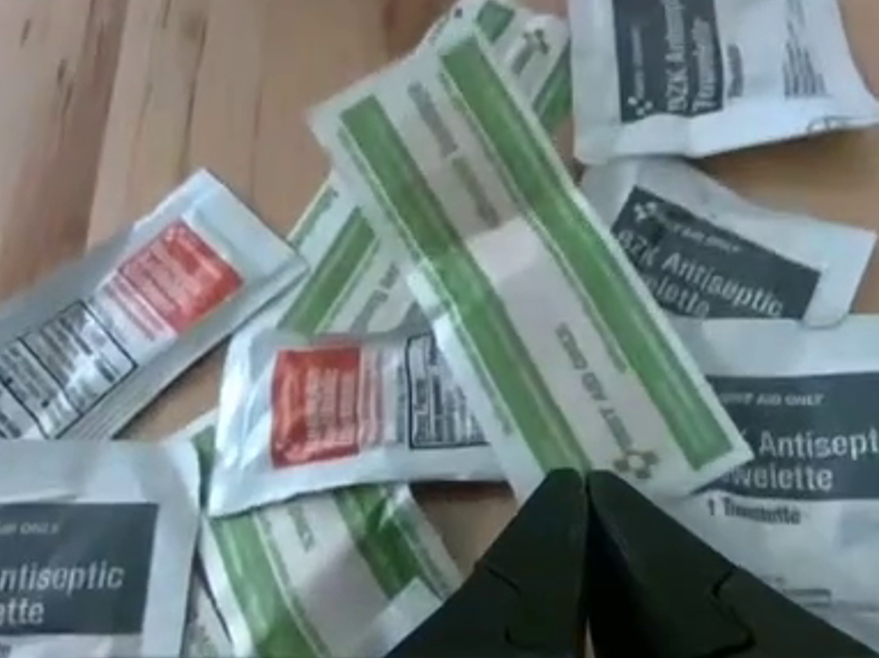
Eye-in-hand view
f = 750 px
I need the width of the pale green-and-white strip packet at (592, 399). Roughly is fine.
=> Around 3cm
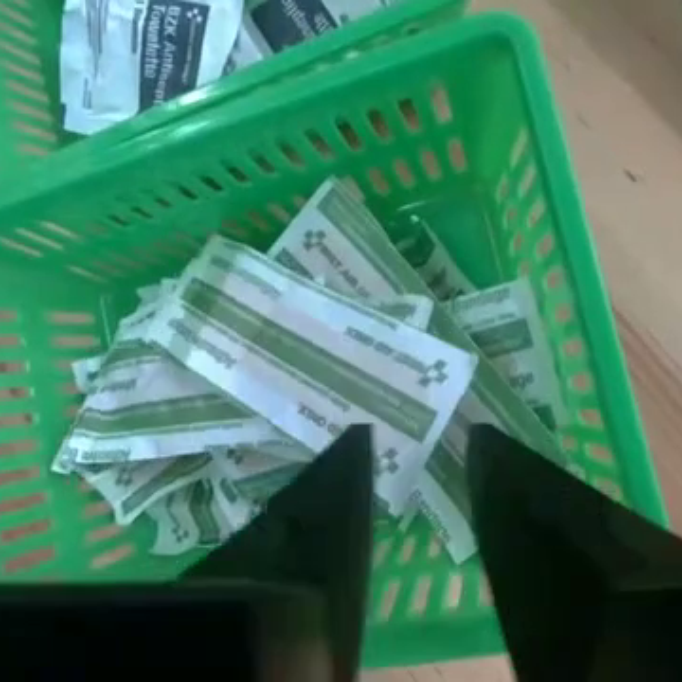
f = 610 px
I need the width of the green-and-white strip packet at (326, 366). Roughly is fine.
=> Around 3cm
